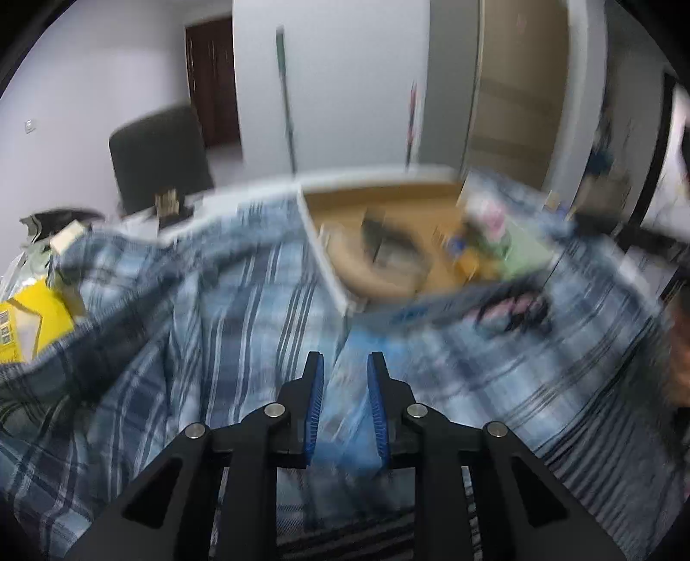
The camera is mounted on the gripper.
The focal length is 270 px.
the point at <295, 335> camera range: 20 cm
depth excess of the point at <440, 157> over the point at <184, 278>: 90 cm
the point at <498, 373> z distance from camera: 17 cm
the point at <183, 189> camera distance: 83 cm
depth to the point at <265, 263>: 26 cm
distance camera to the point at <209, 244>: 25 cm
